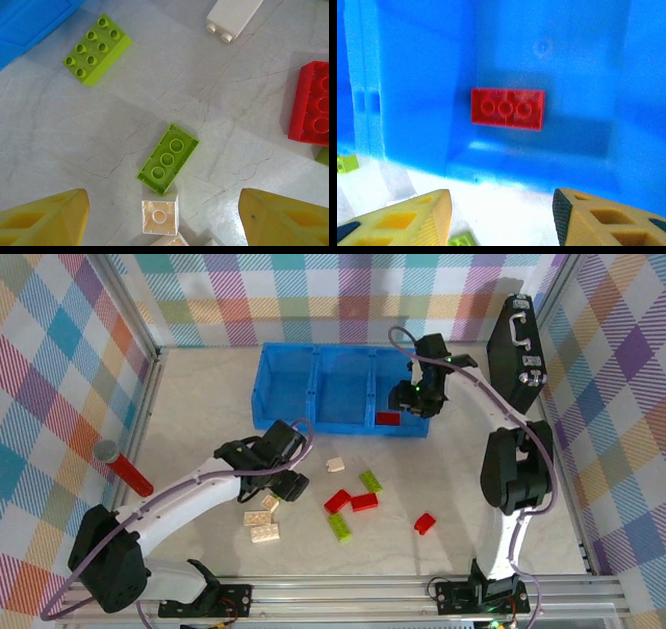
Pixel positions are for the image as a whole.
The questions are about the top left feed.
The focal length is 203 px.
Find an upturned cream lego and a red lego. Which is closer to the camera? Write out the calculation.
Upturned cream lego: pixel (159, 216), depth ≈ 18.3 cm
Red lego: pixel (312, 105), depth ≈ 15.7 cm
Compare the depths: 15.7 < 18.3
Answer: red lego
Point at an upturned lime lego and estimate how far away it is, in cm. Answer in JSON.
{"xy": [168, 158], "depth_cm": 19.1}
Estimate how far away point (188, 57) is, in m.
0.193
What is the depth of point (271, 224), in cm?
6.7
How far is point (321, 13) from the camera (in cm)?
17.1
